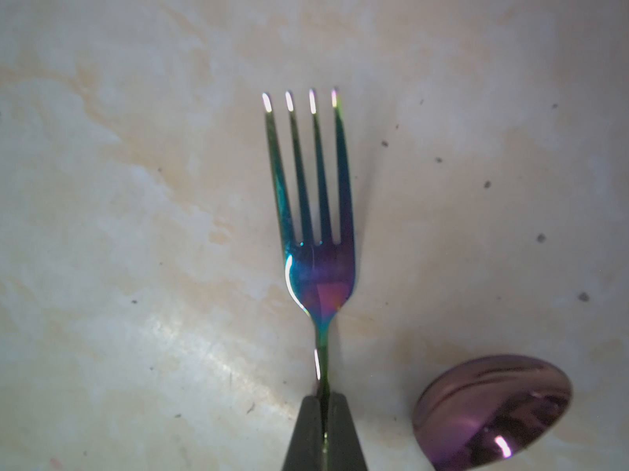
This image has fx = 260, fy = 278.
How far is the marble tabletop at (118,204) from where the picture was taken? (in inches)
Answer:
3.8 in
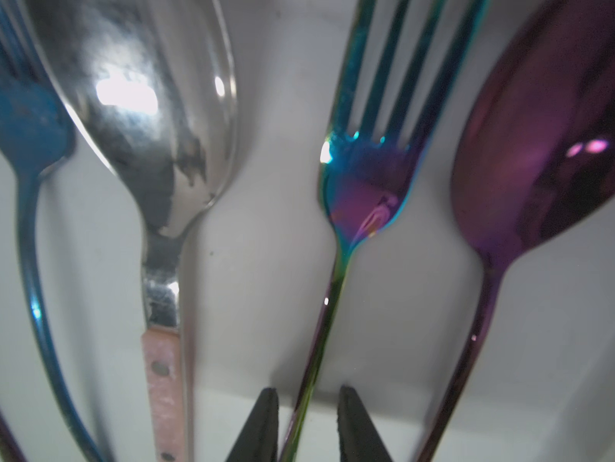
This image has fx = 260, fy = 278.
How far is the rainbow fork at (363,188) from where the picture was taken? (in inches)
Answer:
2.5 in
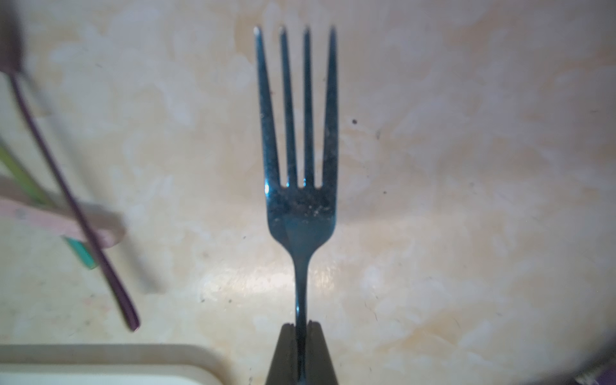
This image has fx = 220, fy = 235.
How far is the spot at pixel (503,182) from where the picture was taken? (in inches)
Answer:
4.6 in
